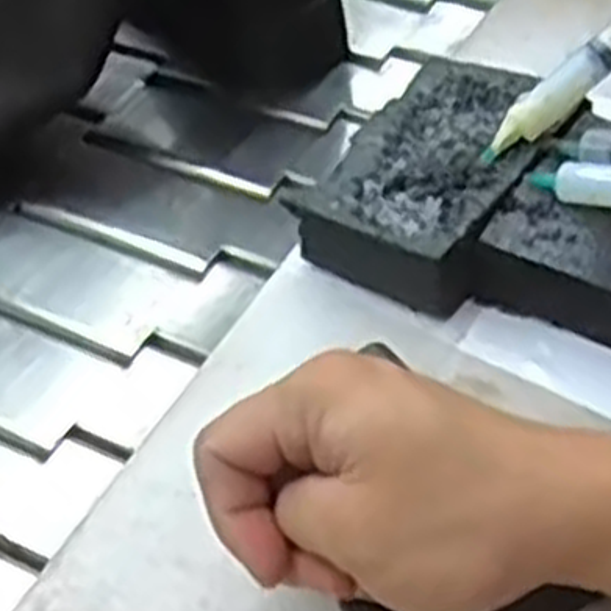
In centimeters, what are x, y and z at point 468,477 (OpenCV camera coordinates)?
(4.7, 4.9, 33.0)

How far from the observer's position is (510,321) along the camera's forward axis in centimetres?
48.8

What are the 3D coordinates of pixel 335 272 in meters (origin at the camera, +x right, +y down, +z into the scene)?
(0.013, -0.014, 0.518)

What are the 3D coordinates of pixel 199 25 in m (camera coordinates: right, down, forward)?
(-0.059, -0.157, 0.684)

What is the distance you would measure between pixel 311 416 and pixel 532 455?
0.220 ft

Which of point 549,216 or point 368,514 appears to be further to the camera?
point 549,216

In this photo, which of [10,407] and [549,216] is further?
[10,407]

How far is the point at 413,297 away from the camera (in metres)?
0.50

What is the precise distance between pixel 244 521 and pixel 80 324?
26.2cm

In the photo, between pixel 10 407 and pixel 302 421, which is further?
pixel 10 407

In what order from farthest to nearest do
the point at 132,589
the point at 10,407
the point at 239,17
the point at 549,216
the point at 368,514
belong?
the point at 239,17 → the point at 10,407 → the point at 549,216 → the point at 132,589 → the point at 368,514

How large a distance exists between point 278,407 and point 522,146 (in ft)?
0.69

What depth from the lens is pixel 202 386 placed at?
0.48m

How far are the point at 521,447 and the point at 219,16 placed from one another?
41.6 centimetres

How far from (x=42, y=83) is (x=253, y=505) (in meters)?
0.36

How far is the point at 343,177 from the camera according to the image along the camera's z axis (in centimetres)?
51.4

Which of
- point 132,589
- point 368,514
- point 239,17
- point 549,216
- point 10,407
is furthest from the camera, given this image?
point 239,17

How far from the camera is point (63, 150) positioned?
2.292ft

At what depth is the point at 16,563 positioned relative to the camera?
0.50 metres

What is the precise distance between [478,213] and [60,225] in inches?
10.59

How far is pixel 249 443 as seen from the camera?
0.36 meters

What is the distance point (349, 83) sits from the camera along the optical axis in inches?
28.34

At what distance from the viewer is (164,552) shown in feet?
1.42
